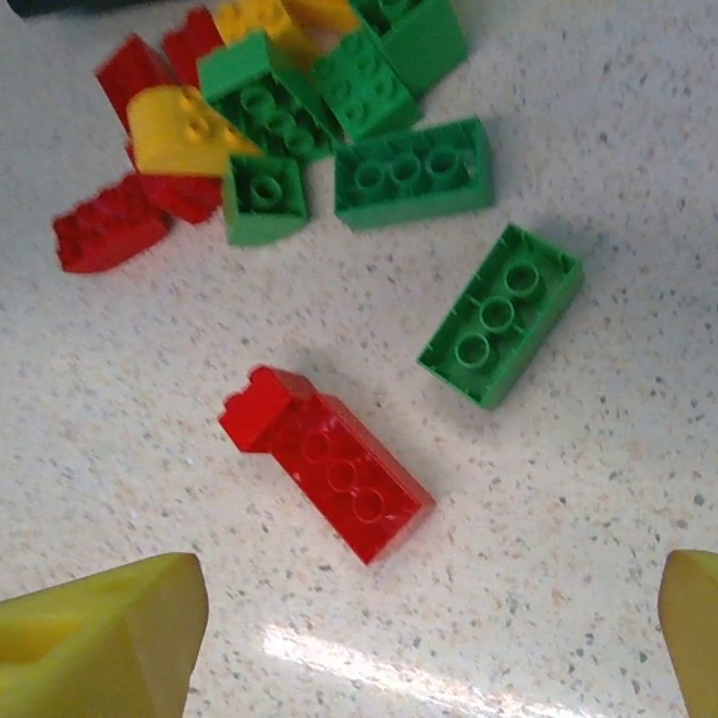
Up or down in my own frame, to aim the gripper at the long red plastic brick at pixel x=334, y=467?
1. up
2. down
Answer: 2. down
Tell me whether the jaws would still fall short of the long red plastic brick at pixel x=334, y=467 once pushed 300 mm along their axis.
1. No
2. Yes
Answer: 1. No
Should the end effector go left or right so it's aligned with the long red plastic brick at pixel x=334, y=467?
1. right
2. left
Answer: 2. left
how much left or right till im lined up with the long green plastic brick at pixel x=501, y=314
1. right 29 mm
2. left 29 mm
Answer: 1. right 29 mm
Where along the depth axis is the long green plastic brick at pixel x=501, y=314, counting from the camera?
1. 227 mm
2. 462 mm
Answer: 1. 227 mm
